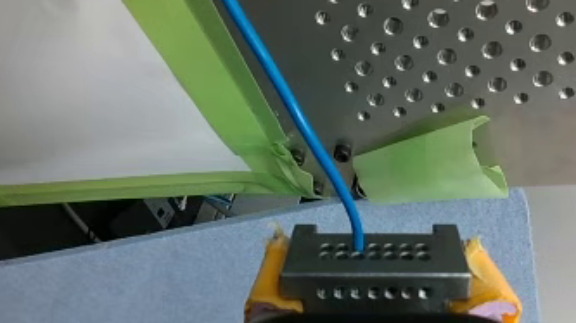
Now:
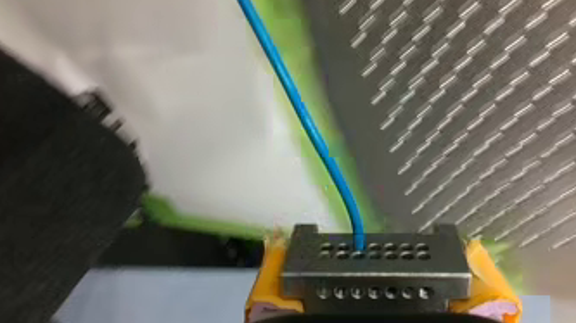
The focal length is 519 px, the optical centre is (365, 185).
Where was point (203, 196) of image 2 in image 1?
[16, 148]
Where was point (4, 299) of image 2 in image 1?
out of view
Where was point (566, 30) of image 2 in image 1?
out of view
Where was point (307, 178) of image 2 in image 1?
[168, 75]
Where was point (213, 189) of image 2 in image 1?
[28, 132]
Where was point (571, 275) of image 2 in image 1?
[570, 146]
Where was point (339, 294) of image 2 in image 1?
moved
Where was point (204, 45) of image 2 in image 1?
out of view
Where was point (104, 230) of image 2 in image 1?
out of view
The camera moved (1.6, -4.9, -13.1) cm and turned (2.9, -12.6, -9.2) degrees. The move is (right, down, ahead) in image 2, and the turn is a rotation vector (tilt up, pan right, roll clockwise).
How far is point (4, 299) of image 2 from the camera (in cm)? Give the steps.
Match in image 1: out of view, so can't triangulate
Estimated depth ≈ 48.1 cm
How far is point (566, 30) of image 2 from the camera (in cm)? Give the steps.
Match in image 1: out of view, so can't triangulate
Estimated depth ≈ 24.5 cm
